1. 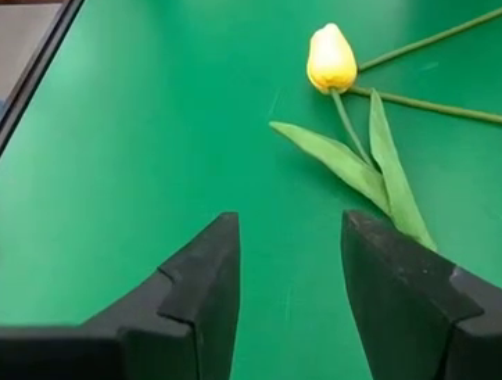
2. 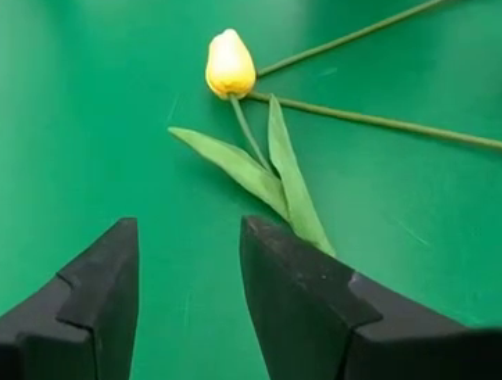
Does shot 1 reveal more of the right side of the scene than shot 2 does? No
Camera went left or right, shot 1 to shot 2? Right
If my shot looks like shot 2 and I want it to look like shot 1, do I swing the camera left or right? Left
